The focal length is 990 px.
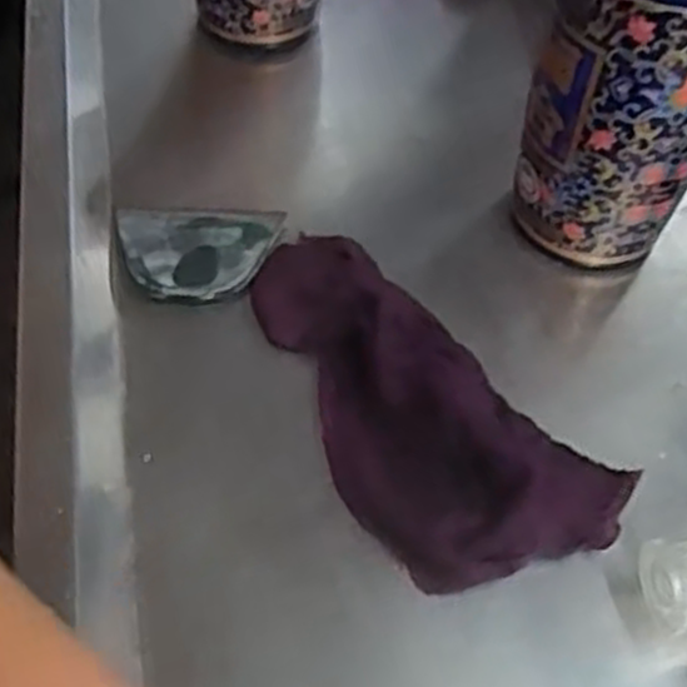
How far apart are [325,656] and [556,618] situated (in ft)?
0.290

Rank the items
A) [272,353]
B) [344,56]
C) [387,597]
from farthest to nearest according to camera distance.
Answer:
[344,56] > [272,353] > [387,597]

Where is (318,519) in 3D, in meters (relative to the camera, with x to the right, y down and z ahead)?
(-0.010, 0.068, 0.396)

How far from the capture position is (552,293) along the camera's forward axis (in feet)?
1.596

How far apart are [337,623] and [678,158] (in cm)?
23.9

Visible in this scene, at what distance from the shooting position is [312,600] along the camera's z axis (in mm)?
375

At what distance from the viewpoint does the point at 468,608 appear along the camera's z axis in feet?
1.251

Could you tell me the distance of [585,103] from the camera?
0.410 meters

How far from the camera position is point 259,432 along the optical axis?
0.421 m

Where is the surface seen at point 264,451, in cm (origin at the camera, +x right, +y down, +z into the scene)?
(-3.3, 4.4, 41.5)

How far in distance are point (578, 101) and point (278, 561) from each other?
22.4 cm

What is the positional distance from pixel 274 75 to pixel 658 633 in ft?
1.209

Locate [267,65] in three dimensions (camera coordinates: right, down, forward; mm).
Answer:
(-46, -168, 580)

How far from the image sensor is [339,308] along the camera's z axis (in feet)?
1.452

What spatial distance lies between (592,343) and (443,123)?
21.0 cm

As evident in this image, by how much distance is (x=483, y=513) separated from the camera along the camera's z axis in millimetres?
376

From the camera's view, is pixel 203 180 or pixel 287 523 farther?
pixel 203 180

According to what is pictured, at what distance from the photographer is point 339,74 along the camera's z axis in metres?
0.592

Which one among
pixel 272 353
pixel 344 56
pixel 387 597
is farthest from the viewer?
pixel 344 56

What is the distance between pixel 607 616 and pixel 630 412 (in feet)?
0.330

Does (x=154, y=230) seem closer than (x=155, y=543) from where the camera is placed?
No

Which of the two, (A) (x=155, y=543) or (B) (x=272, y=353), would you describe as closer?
(A) (x=155, y=543)

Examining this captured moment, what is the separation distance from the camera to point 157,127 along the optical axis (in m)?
0.591
